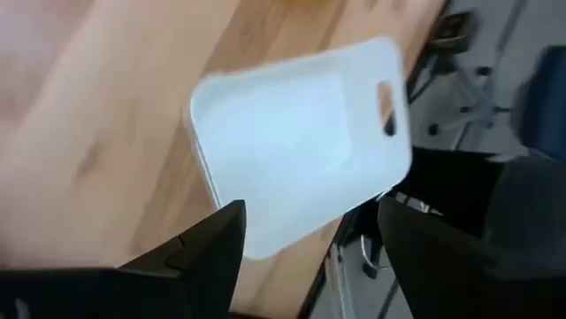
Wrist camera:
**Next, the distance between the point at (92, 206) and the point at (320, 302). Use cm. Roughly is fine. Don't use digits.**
Twenty-nine centimetres.

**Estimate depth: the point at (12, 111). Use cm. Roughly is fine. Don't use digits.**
Twenty centimetres.

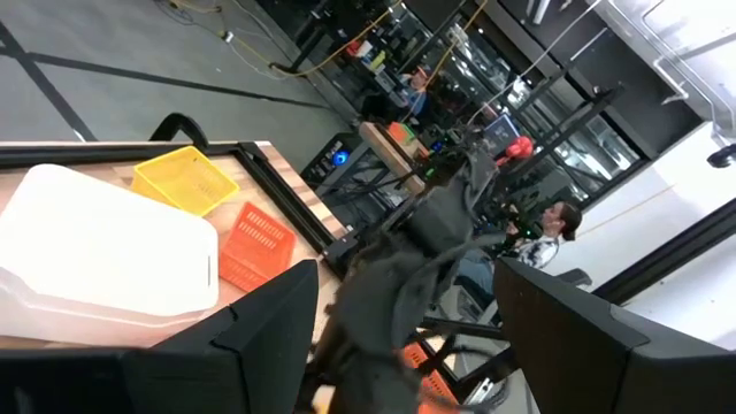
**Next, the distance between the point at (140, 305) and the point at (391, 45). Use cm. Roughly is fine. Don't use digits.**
Four hundred thirty-seven centimetres.

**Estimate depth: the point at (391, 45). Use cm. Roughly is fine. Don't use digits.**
Four hundred twenty-three centimetres.

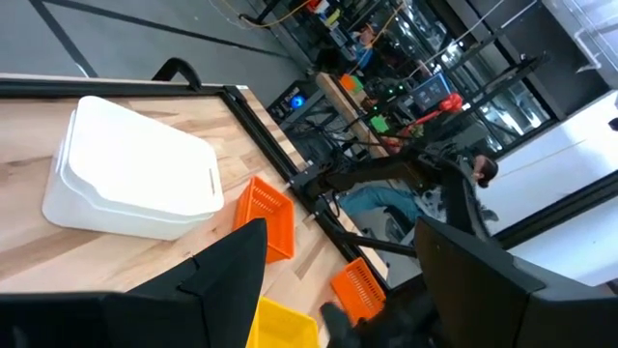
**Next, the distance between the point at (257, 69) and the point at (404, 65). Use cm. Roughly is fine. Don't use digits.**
Two hundred six centimetres.

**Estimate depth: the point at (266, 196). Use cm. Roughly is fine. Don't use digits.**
Sixty-five centimetres.

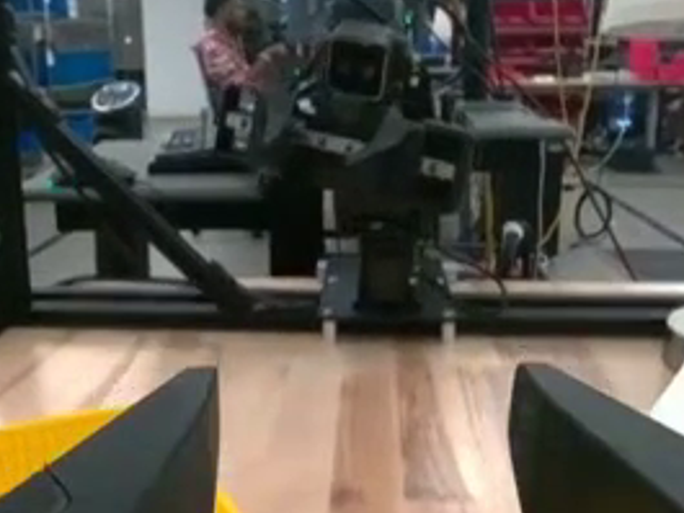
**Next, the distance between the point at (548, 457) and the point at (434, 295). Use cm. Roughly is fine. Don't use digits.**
Seventy-two centimetres.

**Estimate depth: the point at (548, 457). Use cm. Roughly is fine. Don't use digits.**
Nine centimetres.

